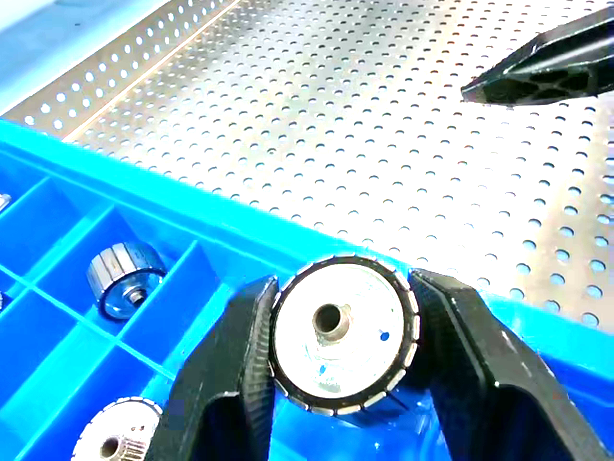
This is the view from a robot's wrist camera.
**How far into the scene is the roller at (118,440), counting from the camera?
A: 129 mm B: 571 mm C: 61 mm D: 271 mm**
A

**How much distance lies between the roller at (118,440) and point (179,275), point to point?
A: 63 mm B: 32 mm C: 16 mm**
A

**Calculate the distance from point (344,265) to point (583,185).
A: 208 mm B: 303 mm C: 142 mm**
A

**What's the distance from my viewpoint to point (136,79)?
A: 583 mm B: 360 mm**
B

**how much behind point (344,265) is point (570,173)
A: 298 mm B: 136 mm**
B

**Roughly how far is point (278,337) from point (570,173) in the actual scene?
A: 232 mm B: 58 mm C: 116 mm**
A

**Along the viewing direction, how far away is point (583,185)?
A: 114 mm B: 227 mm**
B

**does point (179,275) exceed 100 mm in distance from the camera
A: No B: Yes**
B

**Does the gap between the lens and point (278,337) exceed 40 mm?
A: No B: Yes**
B

